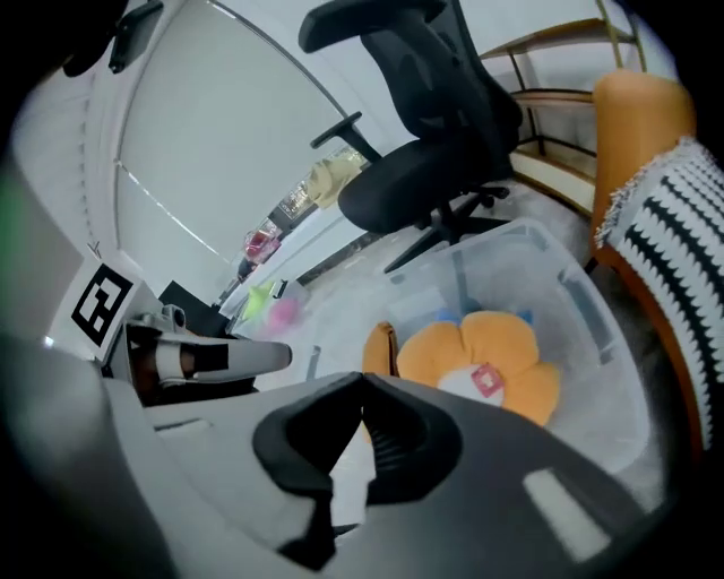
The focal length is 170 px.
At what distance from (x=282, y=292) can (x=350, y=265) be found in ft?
1.717

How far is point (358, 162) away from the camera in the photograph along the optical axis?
3.080 feet

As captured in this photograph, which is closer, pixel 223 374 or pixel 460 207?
pixel 223 374

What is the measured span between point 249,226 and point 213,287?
126.4cm

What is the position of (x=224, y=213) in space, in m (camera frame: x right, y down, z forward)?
(-1.359, -0.753, 1.322)

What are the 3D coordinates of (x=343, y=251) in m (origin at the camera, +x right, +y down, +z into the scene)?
(-0.151, -0.288, 1.262)

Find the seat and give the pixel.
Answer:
(639, 109)

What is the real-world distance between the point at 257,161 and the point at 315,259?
0.965m

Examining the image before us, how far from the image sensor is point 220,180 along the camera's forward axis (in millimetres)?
1135

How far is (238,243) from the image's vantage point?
1.512m

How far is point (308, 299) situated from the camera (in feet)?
4.317

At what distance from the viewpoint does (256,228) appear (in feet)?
4.635

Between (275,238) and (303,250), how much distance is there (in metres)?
0.376

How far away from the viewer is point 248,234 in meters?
1.423

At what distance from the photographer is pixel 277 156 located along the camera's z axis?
104.3 centimetres

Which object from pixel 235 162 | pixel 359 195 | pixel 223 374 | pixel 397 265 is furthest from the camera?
pixel 235 162

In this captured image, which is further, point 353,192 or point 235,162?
point 235,162

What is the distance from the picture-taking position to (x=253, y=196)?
1.231 metres
